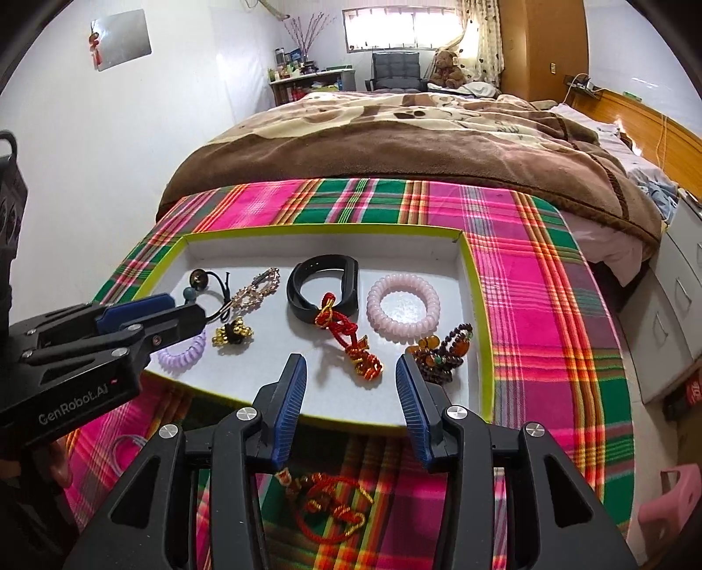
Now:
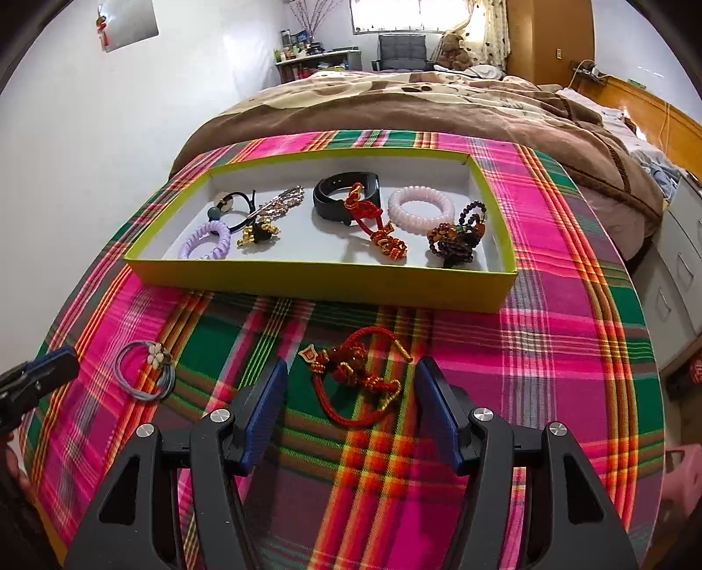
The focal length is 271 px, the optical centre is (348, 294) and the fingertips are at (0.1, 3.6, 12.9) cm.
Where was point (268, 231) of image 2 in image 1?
[240, 335]
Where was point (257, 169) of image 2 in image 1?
[234, 241]
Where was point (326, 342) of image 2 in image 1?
[299, 468]
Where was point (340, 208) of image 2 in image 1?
[313, 320]
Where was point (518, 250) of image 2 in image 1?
[505, 354]
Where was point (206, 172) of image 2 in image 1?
[184, 233]
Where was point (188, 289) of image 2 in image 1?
[169, 386]
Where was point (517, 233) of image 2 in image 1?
[508, 328]
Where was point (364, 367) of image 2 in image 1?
[333, 498]
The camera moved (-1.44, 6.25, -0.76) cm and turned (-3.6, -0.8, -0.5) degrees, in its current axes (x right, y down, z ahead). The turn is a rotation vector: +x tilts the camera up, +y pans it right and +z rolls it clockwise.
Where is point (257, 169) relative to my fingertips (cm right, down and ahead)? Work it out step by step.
Match in image 1: (234, 241)
Lens distortion: too large to triangulate
Depth: about 24.9 cm
Right of the camera: about -9.5 cm
Down from the camera: about -13.0 cm
Offset = (right, down, depth) - fingertips = (-9.5, -13.0, 24.9) - (0.1, 3.6, 12.9) = (-9.6, -16.6, 12.0) cm
Would closing now pinch that exact spot? no
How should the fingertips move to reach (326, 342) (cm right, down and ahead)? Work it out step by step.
Match in image 1: (299, 468)
Lens distortion: too large to triangulate
Depth: about 14.0 cm
Right of the camera = (x - centre x) * depth / focal length = (326 - 348) * 14.0 / 271 = -1.1 cm
Down from the camera = (y - centre y) * depth / focal length = (342 - 294) * 14.0 / 271 = 2.5 cm
Offset = (right, down, depth) - fingertips = (-1.1, 2.5, 14.0) - (0.1, 3.6, 12.9) = (-1.2, -1.1, 1.1) cm
Would closing now pinch that exact spot? maybe
